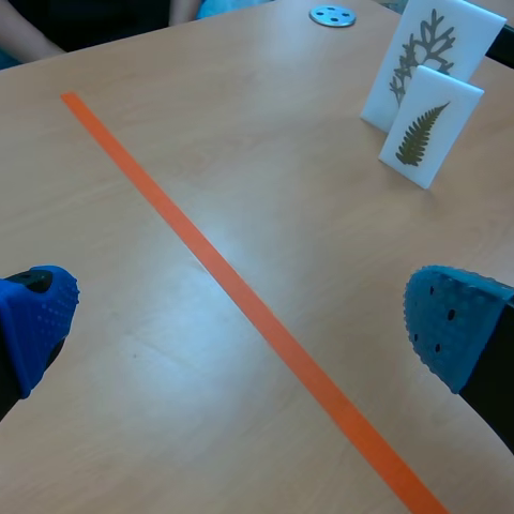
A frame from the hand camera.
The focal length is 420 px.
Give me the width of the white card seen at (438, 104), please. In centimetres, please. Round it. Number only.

6

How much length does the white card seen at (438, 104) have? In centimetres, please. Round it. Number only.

10

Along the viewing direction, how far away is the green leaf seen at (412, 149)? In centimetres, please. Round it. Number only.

44

